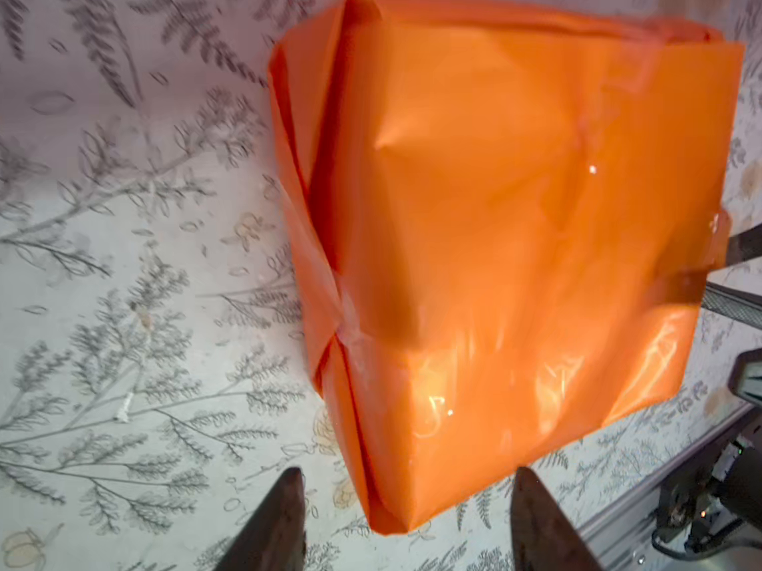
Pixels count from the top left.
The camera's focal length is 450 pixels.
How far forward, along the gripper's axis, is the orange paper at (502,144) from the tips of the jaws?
0.047 meters.
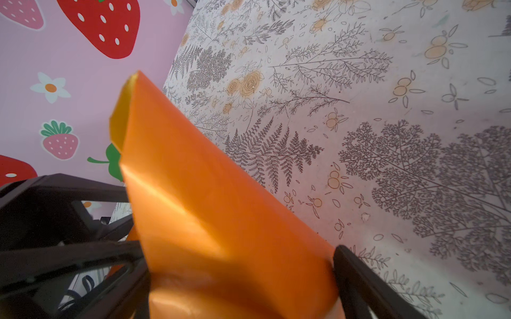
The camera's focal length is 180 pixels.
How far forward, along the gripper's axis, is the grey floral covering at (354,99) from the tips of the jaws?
0.129 meters.
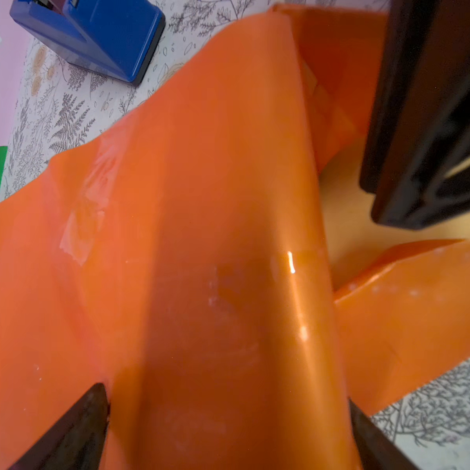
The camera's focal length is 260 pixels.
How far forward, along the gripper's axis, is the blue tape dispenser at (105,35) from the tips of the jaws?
0.189 meters.
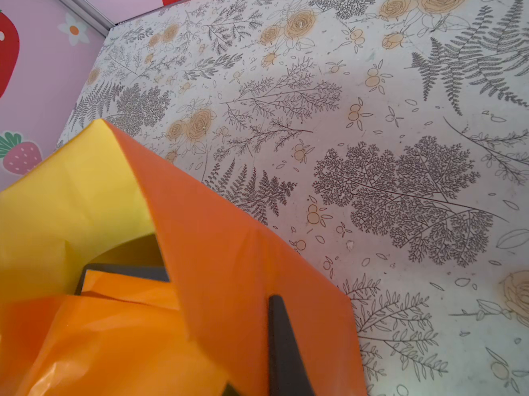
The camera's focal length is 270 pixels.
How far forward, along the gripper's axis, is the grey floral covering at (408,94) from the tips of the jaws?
0.177 meters.
